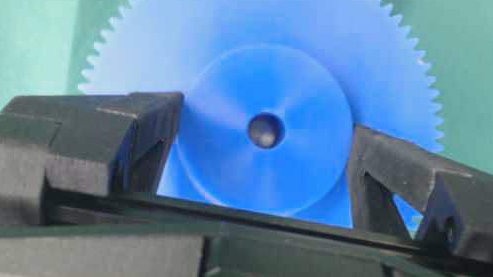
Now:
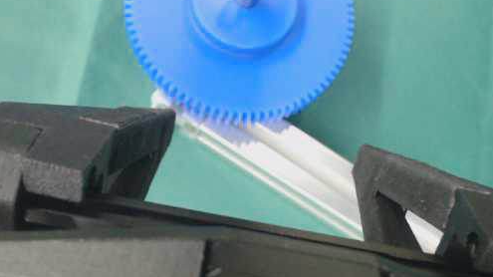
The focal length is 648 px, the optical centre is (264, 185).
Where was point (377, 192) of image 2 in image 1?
moved
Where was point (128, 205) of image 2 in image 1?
on the gripper
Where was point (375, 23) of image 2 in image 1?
hidden
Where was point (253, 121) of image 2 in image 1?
out of view
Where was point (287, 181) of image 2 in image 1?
out of view
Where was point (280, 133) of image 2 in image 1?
out of view
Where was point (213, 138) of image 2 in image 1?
out of view
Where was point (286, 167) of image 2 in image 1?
out of view
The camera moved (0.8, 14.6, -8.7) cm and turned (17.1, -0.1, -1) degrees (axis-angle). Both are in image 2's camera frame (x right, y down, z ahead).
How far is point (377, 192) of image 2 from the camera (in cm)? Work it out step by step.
Same point in image 1: it moved, so can't triangulate
Depth ≈ 17.2 cm
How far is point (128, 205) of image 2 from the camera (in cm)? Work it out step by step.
Same point in image 1: it moves with the camera, so can't triangulate
Depth ≈ 12.8 cm
